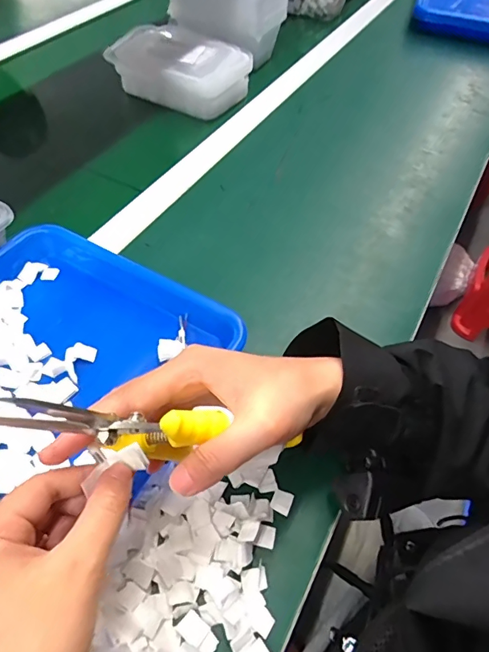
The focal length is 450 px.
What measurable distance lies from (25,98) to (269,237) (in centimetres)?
104.4

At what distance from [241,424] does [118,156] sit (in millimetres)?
622

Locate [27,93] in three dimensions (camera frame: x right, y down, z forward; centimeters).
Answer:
(-56.8, -60.7, 117.5)

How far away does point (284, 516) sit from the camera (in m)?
0.318

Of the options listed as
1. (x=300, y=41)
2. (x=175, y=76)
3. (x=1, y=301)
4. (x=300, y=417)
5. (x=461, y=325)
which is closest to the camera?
(x=300, y=417)

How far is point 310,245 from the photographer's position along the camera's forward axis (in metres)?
0.490

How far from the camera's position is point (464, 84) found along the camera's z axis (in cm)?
74.1

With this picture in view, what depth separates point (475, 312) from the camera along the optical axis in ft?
4.106

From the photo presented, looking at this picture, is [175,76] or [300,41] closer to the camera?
[175,76]

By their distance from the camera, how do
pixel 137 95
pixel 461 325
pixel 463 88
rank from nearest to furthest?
pixel 137 95 < pixel 463 88 < pixel 461 325

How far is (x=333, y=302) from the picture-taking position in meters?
0.439

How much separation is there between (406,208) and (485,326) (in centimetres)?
88.9

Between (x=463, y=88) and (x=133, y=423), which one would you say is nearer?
(x=133, y=423)

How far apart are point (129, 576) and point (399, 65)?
2.665 feet

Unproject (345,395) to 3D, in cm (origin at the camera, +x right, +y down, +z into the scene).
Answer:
(6.0, 4.2, 27.0)

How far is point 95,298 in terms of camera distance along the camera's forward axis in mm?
422

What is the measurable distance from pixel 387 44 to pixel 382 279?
55.6 cm

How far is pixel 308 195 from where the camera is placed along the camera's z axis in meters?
0.524

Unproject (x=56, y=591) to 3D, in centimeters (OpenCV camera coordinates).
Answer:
(-8.0, 11.2, 19.0)

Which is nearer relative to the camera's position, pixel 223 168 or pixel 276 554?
pixel 276 554

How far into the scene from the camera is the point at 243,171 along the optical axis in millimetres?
539

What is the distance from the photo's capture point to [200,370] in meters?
0.242

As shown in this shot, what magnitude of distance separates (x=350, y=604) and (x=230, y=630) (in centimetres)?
21.9
